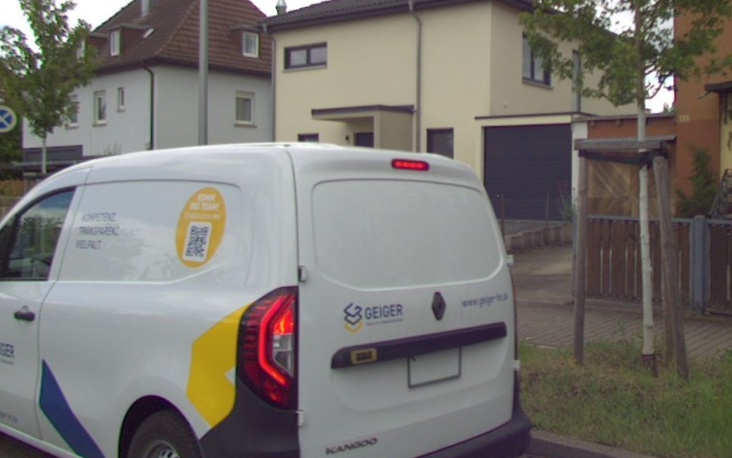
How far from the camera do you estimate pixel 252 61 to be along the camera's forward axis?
116 feet

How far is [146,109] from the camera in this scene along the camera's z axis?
106 ft

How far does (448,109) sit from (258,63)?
51.9ft

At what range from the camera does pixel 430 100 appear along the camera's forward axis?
22.3m

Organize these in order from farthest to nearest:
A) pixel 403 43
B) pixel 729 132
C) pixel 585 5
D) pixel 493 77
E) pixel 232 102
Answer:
pixel 232 102 > pixel 403 43 > pixel 493 77 > pixel 729 132 > pixel 585 5

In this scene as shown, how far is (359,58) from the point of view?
24009mm

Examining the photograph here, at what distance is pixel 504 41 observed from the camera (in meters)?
21.6

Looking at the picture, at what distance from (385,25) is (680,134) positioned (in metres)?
10.1

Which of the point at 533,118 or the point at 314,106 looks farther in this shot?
the point at 314,106

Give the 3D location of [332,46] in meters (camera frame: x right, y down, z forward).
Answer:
(-1.03, -5.60, 24.68)

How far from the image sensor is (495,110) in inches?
839

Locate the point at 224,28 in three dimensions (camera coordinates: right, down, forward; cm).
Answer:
(-628, -871, 3520)

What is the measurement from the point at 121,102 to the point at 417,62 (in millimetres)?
16499

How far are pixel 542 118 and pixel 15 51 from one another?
1175 centimetres

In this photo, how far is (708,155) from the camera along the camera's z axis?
49.6ft

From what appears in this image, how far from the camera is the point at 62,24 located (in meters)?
13.6

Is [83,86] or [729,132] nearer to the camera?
[83,86]

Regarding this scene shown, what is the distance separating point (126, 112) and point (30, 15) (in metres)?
20.5

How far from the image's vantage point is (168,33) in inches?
1329

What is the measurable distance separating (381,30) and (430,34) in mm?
1833

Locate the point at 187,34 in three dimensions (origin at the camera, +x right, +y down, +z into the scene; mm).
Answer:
(-7468, -8025, 33443)

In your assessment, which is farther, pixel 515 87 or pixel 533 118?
pixel 515 87

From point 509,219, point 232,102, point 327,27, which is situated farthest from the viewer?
point 232,102
